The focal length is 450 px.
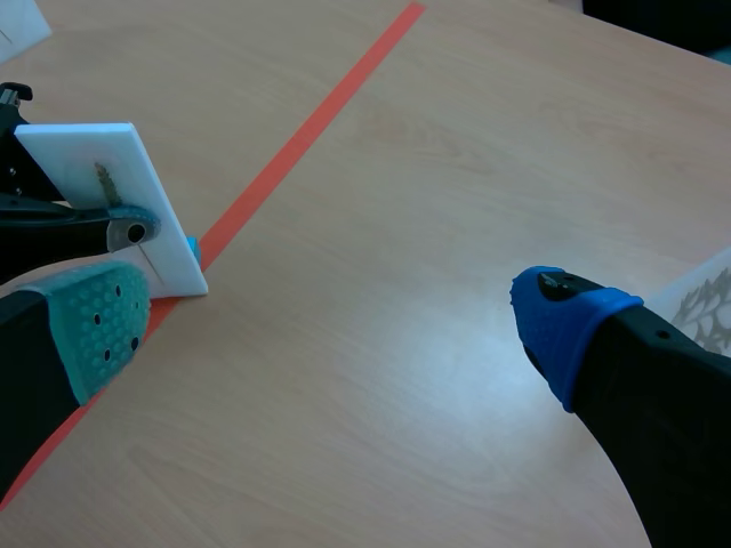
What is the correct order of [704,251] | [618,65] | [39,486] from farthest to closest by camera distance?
[618,65], [704,251], [39,486]

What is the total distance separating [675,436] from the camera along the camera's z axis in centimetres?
7.1

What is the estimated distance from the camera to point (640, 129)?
1.430 feet

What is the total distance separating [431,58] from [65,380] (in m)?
0.466

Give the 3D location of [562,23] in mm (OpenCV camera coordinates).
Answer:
(220, -289, 513)

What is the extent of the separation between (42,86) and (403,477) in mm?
462

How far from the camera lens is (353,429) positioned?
284 mm

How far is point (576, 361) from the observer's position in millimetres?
96

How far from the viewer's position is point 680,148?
1.403ft

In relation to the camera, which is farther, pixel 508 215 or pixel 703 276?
pixel 508 215

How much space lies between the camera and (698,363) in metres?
0.067

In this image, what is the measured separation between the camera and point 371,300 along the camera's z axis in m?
0.327

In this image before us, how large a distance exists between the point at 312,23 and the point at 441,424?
42.8cm

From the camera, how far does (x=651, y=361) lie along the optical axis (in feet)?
0.249

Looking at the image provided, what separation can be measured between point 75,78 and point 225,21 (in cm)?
16.0

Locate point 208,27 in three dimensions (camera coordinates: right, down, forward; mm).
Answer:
(-173, -257, 465)

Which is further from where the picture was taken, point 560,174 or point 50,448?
point 560,174

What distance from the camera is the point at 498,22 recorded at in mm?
505

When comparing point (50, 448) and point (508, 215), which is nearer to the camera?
point (50, 448)

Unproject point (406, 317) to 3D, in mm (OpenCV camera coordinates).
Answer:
(24, 33, 322)

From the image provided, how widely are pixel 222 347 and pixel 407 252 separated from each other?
152 mm

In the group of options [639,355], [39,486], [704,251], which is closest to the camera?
[639,355]

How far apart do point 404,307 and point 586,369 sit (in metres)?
0.233
